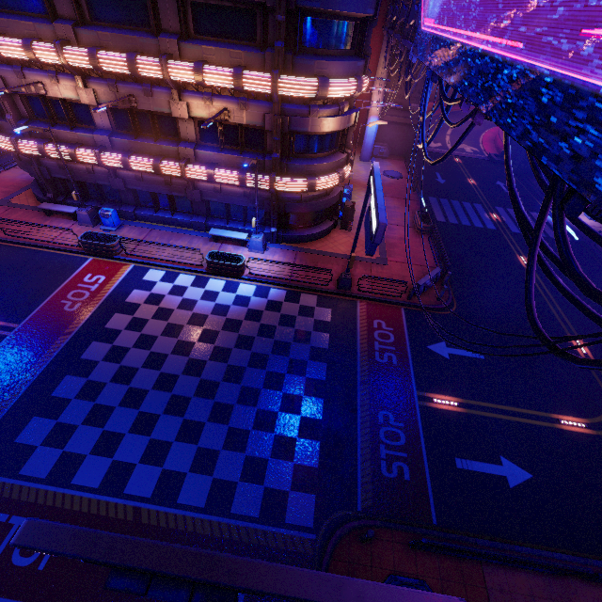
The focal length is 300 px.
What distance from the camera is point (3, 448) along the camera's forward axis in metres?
10.6

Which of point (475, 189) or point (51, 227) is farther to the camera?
point (475, 189)

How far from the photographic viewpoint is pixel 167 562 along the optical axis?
3.44 meters

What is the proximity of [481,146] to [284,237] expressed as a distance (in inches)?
1510

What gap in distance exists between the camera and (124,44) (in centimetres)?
1423

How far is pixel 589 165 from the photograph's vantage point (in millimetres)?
3123

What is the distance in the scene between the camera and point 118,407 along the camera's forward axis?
39.4ft

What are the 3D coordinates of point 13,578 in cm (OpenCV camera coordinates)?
(-804, 775, 842)

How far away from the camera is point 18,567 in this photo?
28.1 ft

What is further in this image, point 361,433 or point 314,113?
point 314,113

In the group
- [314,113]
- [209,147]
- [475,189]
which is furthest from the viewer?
[475,189]

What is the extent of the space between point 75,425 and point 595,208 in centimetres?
1530

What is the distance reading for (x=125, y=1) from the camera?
13.7 meters

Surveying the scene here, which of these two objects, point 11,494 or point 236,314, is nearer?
point 11,494

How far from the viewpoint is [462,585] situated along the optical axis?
9.02 meters

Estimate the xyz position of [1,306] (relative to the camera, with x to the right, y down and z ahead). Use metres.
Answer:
(-14.95, 0.26, 15.02)

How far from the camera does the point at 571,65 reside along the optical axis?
329 cm

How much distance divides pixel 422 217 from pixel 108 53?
21.4 m

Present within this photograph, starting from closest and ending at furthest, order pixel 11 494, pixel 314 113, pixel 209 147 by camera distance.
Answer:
pixel 11 494 → pixel 314 113 → pixel 209 147

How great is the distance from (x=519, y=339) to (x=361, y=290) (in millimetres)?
9023

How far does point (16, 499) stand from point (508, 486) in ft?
55.7

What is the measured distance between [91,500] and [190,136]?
17468 millimetres

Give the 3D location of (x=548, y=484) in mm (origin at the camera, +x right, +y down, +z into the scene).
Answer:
(9418, 6988, 11438)
